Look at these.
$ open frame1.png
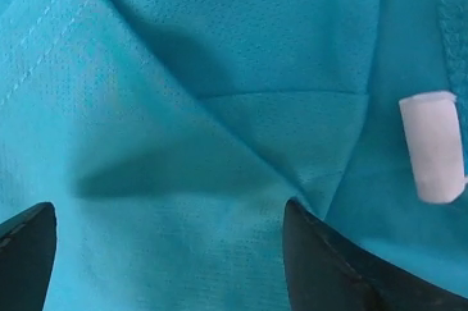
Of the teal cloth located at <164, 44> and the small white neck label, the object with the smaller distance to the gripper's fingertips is the teal cloth.
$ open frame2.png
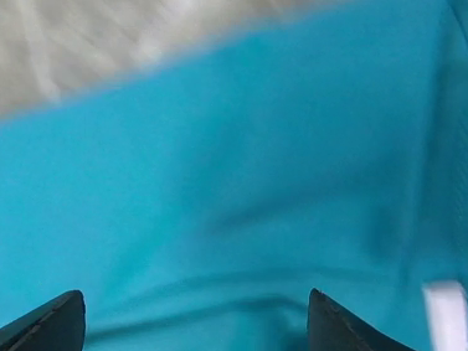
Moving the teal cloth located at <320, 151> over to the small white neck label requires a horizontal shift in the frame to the right.
